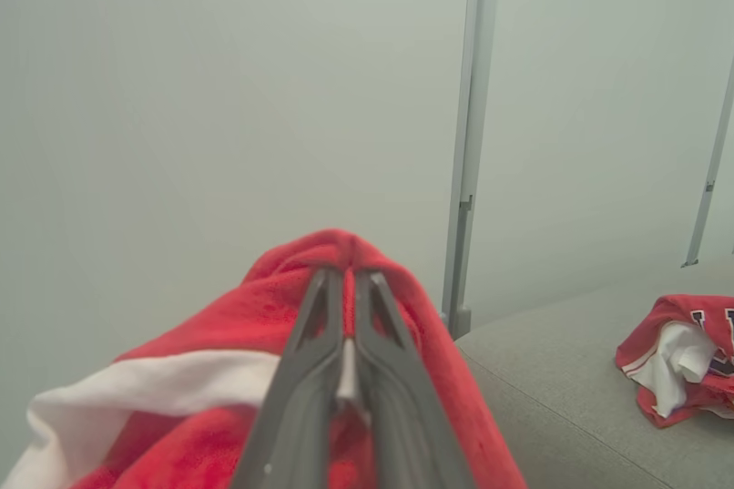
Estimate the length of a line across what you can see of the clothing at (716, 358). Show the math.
True size ≈ 12.0 cm
Edges: (711, 411), (722, 297)
Size in the image = √((722 − 711)² + (411 − 297)²) = 115 px
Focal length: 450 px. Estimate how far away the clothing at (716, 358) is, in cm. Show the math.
Distance = focal length × true size ÷ size in the image = 450 × 12.0 ÷ 115 = 47.0 cm
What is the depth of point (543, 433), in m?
0.521
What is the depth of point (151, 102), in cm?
60.8
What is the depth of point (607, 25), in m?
1.009
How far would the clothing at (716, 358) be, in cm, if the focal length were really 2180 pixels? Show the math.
Distance = focal length × true size ÷ size in the image = 2180 × 12.0 ÷ 115 = 227.5 cm
